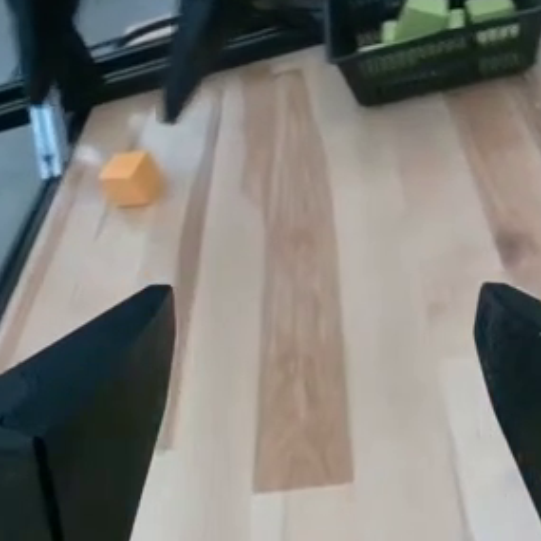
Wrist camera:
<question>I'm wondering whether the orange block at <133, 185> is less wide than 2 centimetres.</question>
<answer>No.</answer>
